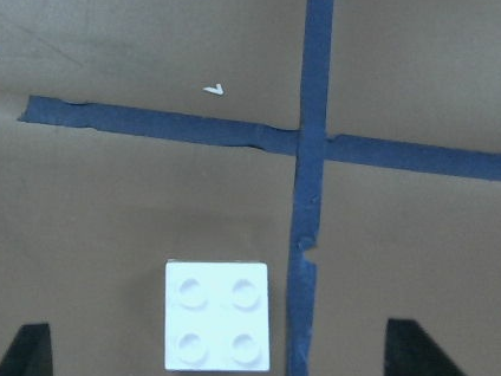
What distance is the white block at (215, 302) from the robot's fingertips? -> Approximately 1.0 cm.
